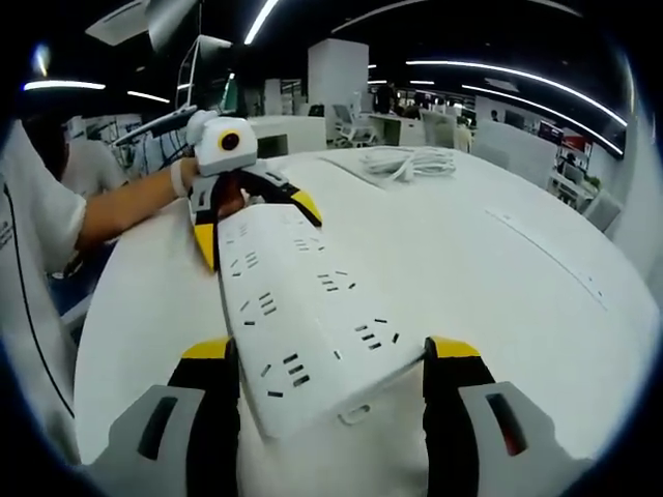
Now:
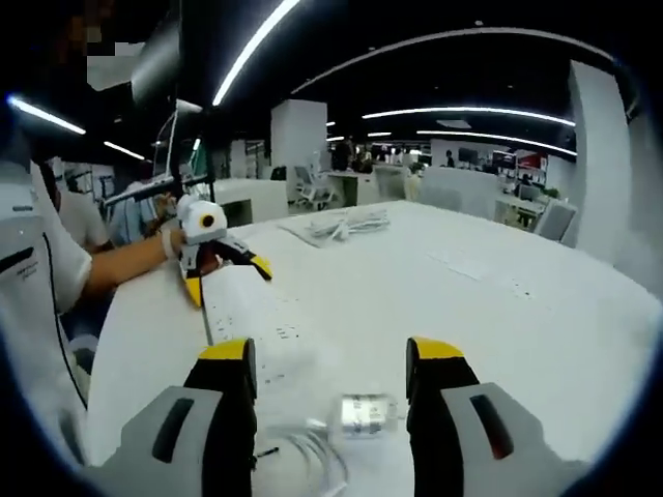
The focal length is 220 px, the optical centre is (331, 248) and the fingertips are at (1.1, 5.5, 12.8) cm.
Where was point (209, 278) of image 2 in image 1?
[229, 221]
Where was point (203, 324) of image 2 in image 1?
[217, 285]
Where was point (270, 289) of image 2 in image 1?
[318, 236]
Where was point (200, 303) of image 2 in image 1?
[213, 259]
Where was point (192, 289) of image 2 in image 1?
[202, 239]
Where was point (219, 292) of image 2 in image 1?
[242, 241]
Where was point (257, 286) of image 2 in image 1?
[299, 232]
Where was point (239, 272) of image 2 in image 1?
[273, 213]
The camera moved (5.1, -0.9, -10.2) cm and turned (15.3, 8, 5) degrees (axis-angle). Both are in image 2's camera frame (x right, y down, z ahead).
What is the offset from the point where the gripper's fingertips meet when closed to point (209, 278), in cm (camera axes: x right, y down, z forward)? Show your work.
Match in image 1: (229, 221)
Lens distortion: too large to triangulate
Depth by eye ≈ 29.9 cm
Right of the camera ≈ -18.7 cm
Down from the camera ≈ 4.5 cm
Offset = (right, down, depth) - fingertips = (-18.7, 4.5, 29.9) - (1.1, 5.5, 12.8) = (-19.8, -1.0, 17.1) cm
If I closed now, would that point be between the fingertips? no
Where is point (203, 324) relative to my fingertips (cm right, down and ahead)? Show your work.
Match in image 1: (217, 285)
Lens distortion: too large to triangulate
Depth by eye ≈ 23.9 cm
Right of the camera ≈ -16.7 cm
Down from the camera ≈ 9.9 cm
Offset = (right, down, depth) - fingertips = (-16.7, 9.9, 23.9) - (1.1, 5.5, 12.8) = (-17.8, 4.4, 11.1) cm
If I closed now, would that point be between the fingertips? no
